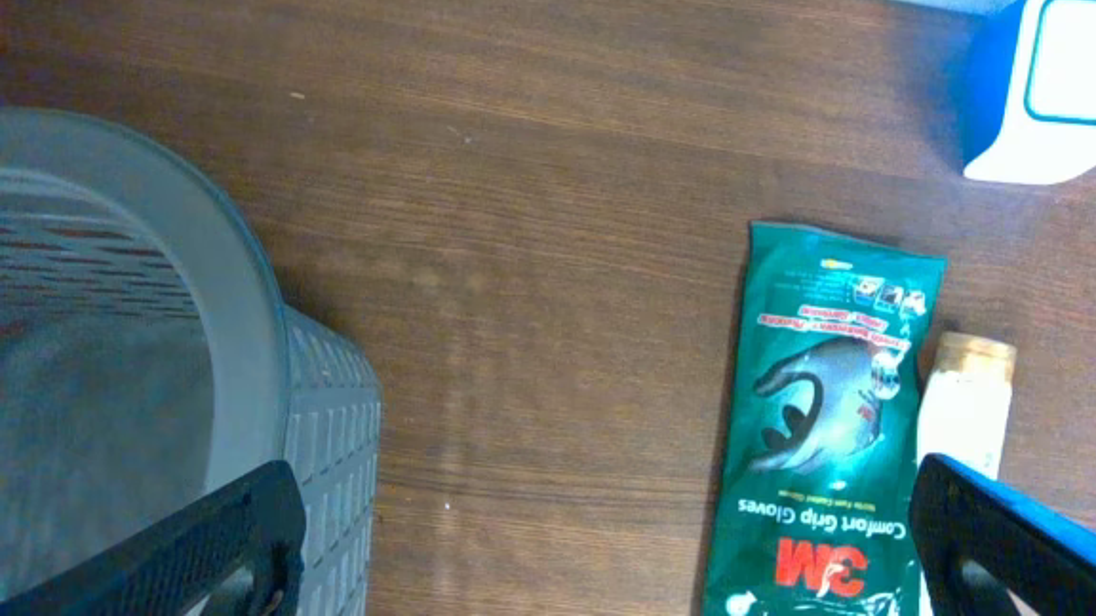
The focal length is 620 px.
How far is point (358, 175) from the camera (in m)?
0.443
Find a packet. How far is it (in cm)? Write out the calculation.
Pixel: (813, 556)
Edge pixels: (732, 418), (914, 433)
Size in the image = sqrt((914 - 732)**2 + (433 - 418)**2) = 183 px
Physical size ~ 12.5 cm
Distance from the camera = focal length * physical size / size in the image = 620 * 12.5 / 183 = 42.3 cm
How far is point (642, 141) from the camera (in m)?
0.465
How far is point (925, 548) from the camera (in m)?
0.091
